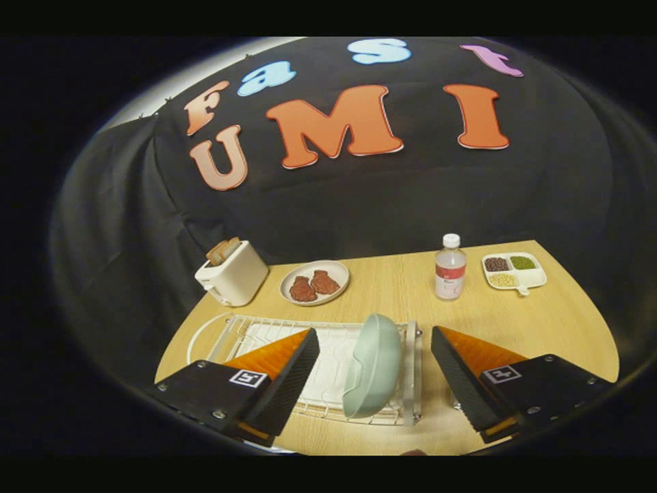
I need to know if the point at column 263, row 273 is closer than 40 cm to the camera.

Nope.

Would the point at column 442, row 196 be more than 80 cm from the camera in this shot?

Nope.

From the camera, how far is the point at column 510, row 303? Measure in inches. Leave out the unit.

14

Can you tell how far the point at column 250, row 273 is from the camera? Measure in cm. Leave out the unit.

66

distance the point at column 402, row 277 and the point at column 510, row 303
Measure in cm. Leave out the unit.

28

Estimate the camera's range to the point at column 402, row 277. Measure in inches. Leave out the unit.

21

